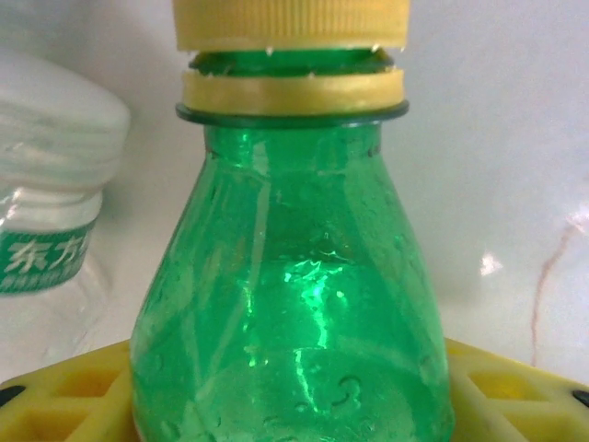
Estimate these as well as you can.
Q1. Depth estimate for the green bottle at column 294, row 304, please. Tell me briefly.
A1. Roughly 5.7 centimeters.

Q2. how far is the spot at pixel column 126, row 113 from the spot at pixel column 561, row 100 in real life
Tell me briefly.
A2. Approximately 10.0 centimeters.

Q3. i need the depth for the spot at pixel column 561, row 100
Answer in a sentence.
A3. I'd estimate 7.6 centimeters.

Q4. Need depth of the spot at pixel column 122, row 259 from the camera. Tell me briefly.
A4. Depth: 12.4 centimeters.

